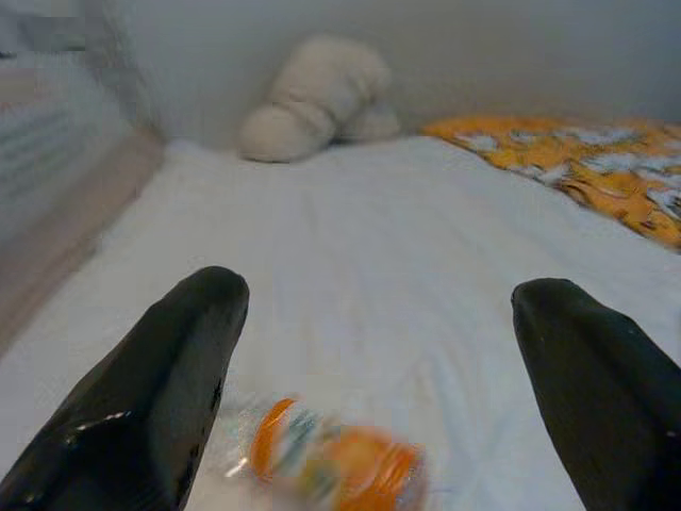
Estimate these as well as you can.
Depth reading at the spot at pixel (355,302) in cm? Leave out the unit.
47.2
Depth reading at the spot at pixel (352,103) in cm? Leave out the unit.
106.2
Depth reading at the spot at pixel (29,274) in cm? Leave out the unit.
50.6
